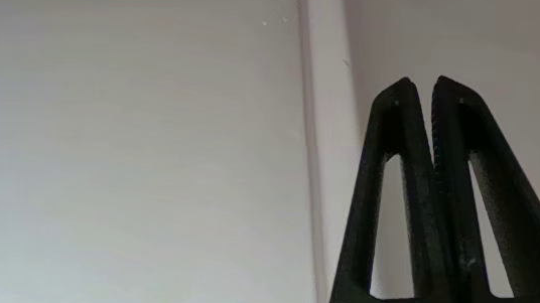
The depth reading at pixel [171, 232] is 12 in.
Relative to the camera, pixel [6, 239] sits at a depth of 13 in.
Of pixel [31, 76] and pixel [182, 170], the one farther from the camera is pixel [31, 76].
